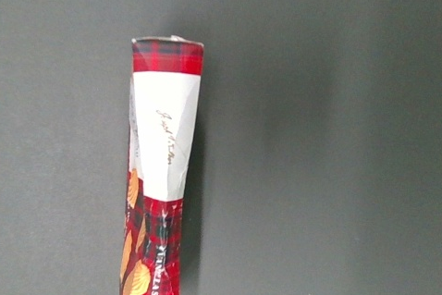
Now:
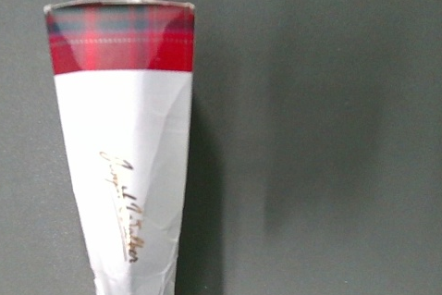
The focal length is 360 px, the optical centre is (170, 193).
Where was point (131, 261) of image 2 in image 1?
[168, 163]
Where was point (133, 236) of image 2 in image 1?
[170, 151]
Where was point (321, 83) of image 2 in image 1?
[271, 86]
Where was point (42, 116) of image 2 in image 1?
[88, 96]
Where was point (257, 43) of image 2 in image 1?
[232, 57]
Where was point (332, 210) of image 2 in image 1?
[276, 169]
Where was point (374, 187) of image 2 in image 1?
[303, 155]
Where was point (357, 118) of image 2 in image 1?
[293, 110]
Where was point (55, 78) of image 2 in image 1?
[134, 73]
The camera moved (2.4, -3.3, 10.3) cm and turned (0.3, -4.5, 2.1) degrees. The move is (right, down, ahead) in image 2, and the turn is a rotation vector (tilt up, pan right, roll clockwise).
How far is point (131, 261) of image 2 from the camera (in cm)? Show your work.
In image 1: (168, 163)
Lens distortion: small
Corrected for the turn = (168, 163) rotated by (-0.3, 4.5, -2.1) degrees = (195, 164)
Disparity in y = 164 - 261 = -97 px
Pixels from centre = 164 - 193 = -29 px
Depth = (focal length * move down - pixels from centre * move ahead) / disparity = (360 * (-3.3) - (-29) * 10.3) / (-97) = (-1188 - (-298.7)) / (-97) = -889.3 / (-97) = 9.2 cm
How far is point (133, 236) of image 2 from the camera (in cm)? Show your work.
In image 1: (170, 151)
Lens distortion: small
Corrected for the turn = (170, 151) rotated by (-0.3, 4.5, -2.1) degrees = (197, 152)
Disparity in y = 152 - 236 = -84 px
Pixels from centre = 152 - 193 = -41 px
Depth = (focal length * move down - pixels from centre * move ahead) / disparity = (360 * (-3.3) - (-41) * 10.3) / (-84) = (-1188 - (-422.3)) / (-84) = -765.7 / (-84) = 9.1 cm
